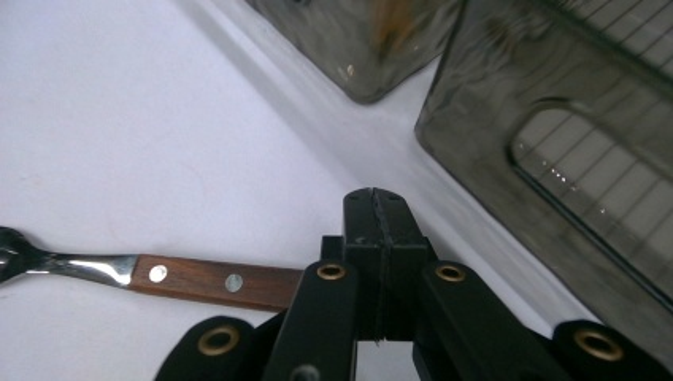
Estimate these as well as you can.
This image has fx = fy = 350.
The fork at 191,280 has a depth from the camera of 0.116 meters.
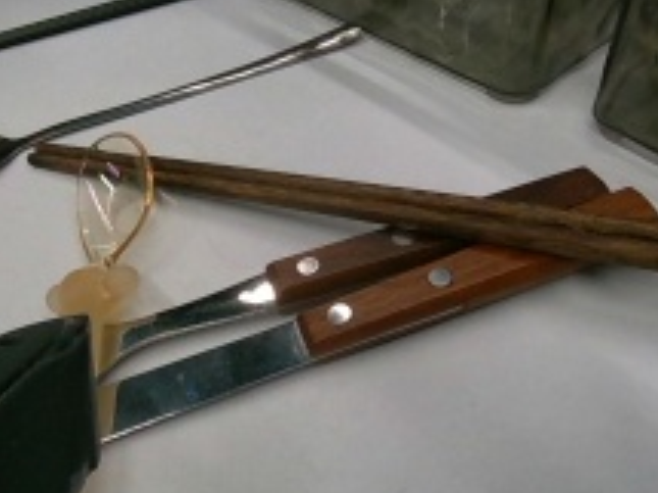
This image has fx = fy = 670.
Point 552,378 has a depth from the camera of 0.154 meters.
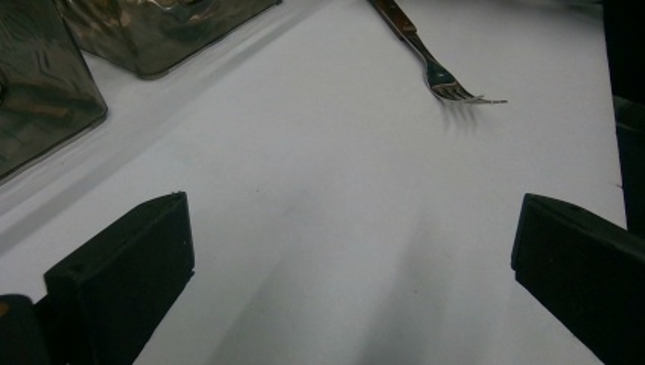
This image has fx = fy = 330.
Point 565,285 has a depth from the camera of 0.072 meters.
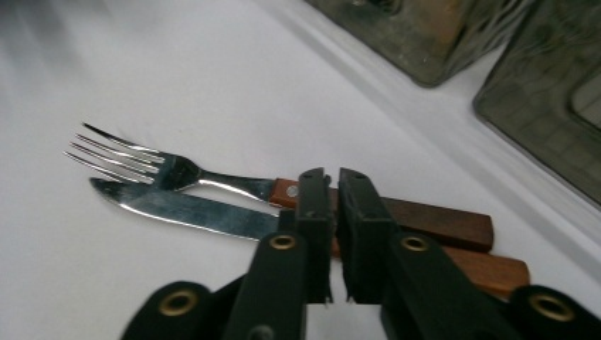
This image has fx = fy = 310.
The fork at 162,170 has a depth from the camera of 0.161 meters.
